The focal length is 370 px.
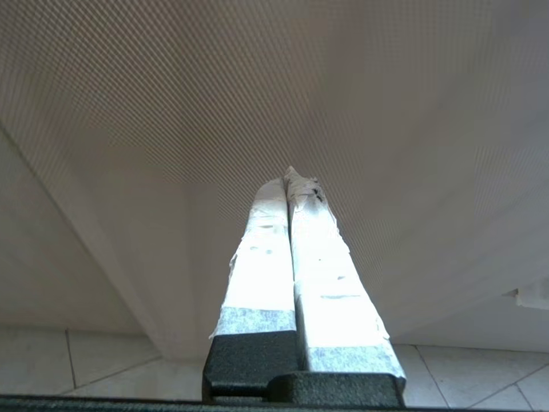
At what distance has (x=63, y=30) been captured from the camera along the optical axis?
156 millimetres

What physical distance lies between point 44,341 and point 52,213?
600 millimetres

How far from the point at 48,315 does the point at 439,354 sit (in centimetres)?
86.0

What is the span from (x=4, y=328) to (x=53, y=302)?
0.303 m

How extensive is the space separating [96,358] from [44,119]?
71.3 centimetres

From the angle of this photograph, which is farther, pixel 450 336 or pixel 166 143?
pixel 450 336

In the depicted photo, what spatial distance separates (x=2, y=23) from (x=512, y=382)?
1.114 m

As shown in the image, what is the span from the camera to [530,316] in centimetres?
61.5

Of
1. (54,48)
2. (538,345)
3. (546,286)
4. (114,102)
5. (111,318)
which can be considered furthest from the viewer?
(538,345)

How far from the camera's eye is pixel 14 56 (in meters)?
0.167

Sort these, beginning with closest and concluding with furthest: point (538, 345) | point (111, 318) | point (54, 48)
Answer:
point (54, 48) → point (111, 318) → point (538, 345)

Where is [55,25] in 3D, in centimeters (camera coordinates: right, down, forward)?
(-9.7, -7.9, 15.5)

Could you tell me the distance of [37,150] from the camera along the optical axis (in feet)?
0.731

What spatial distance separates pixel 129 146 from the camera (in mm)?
219

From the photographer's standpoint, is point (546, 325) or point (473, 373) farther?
point (473, 373)

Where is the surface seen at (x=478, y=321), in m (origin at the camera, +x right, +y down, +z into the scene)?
(0.358, 0.204, 0.655)

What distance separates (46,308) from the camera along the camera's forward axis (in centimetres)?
59.9

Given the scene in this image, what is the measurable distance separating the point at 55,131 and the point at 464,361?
987mm

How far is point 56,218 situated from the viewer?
1.057 feet

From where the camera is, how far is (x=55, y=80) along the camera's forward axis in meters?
0.179

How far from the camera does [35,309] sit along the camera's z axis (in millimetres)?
603

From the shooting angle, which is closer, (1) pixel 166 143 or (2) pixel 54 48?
(2) pixel 54 48

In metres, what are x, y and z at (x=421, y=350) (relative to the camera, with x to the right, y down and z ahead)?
(0.349, 0.346, 0.887)
